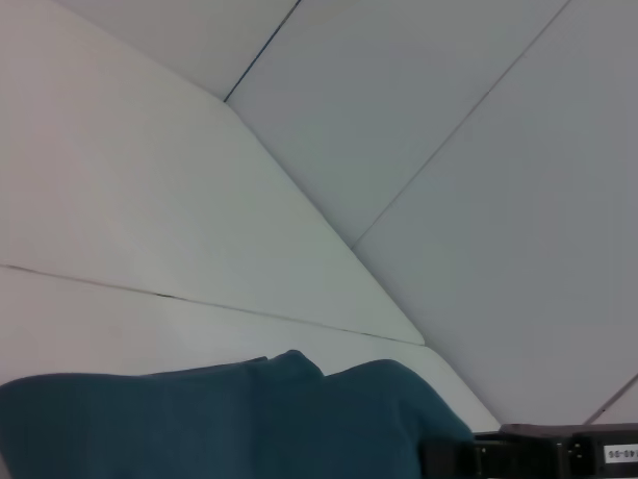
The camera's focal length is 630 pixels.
**Question:** Is it point (292, 62) or point (237, 437) that's closer to the camera?
**Answer:** point (237, 437)

**Question:** the depth at point (275, 178)? (in cm)
**Answer:** 95.2

**Question:** Estimate how far from the lens point (166, 219) is. (in cm)
**Answer:** 55.0

**Question:** Could you estimate how far point (454, 15) is from the camera? (in cm)
**Answer:** 90.3

**Question:** Tell me the distance from the viewpoint to point (483, 120). (in cm)
**Answer:** 85.8

